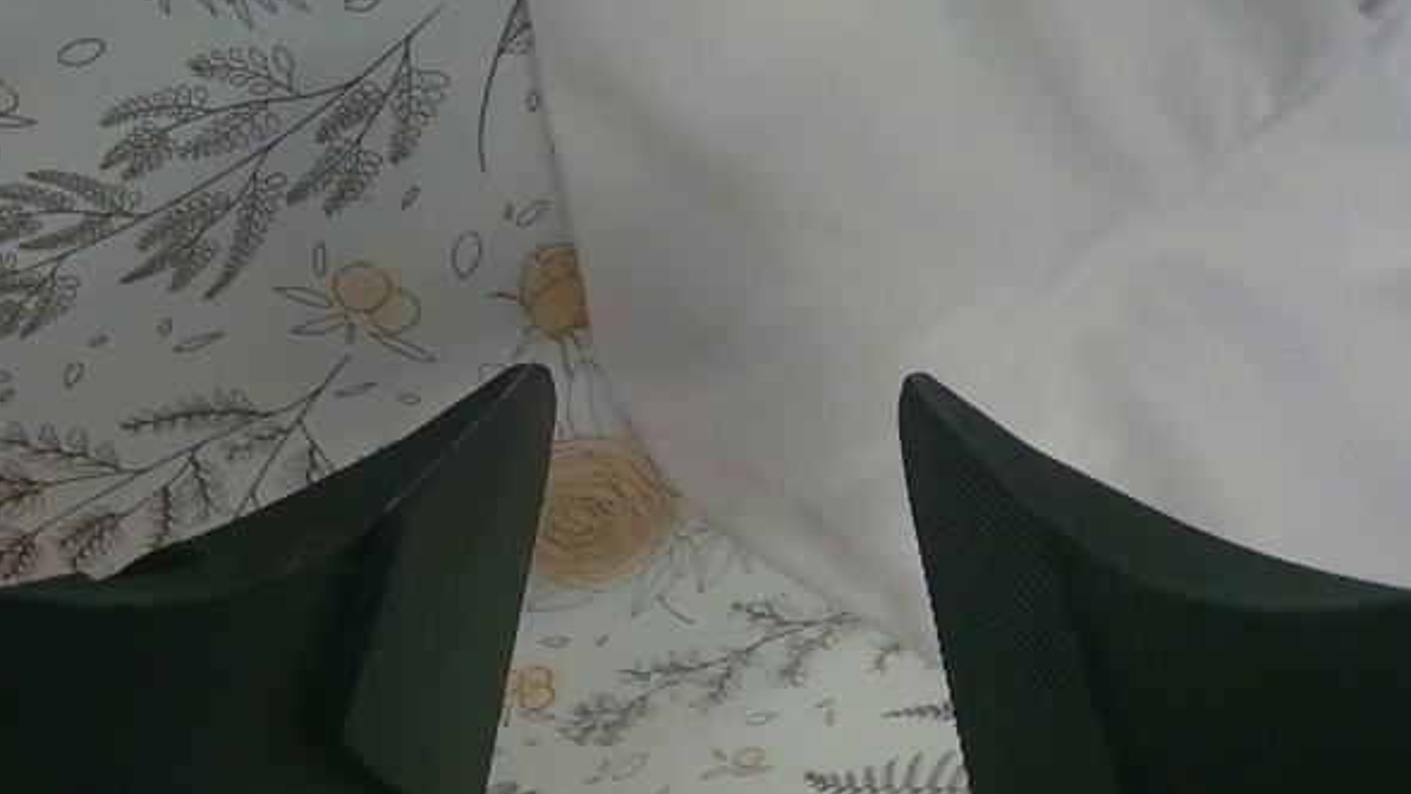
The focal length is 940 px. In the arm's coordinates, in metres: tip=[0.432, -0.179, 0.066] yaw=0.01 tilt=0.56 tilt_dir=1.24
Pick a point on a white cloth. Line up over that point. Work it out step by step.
White cloth: pixel (1003, 99)
Spot straight below the gripper: (673, 282)
Gap right in the picture ≈ 0.069 m
Gap up in the picture ≈ 0.036 m
Picture right, in the arm's axes = (cos(yaw), sin(yaw)) = (cos(0.01), sin(0.01)) = (1.000, 0.010)
Picture up, in the arm's axes = (-sin(yaw), cos(yaw)) = (-0.010, 1.000)
Move = gap right × picture right + gap up × picture up = 0.069 × (1.000, 0.010) + 0.036 × (-0.010, 1.000) = (0.069, 0.037) m
Goal = tip + move = (0.432, -0.179) + (0.069, 0.037) = (0.501, -0.142) m
Length of the move = √(0.069² + 0.037²) = 0.078 m
Lined up to begin with (within 0.02 m)? 0.078 ≥ 0.02, so no
